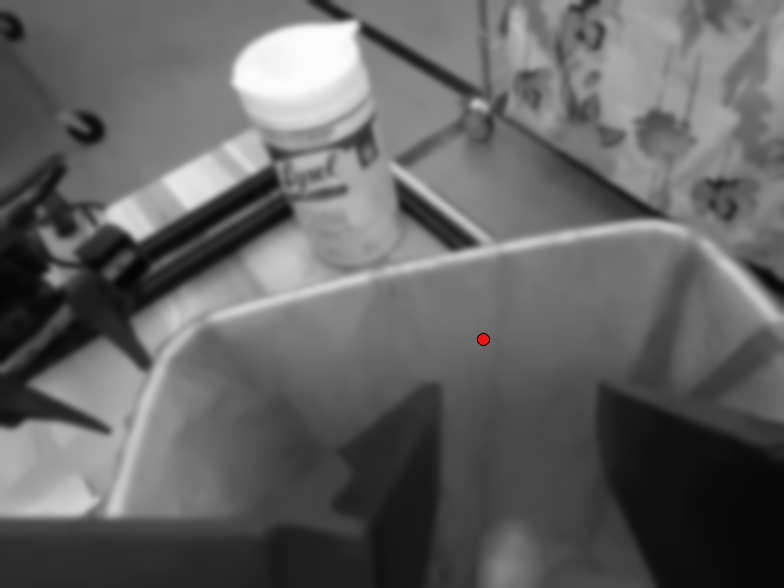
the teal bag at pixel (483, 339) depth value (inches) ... 9
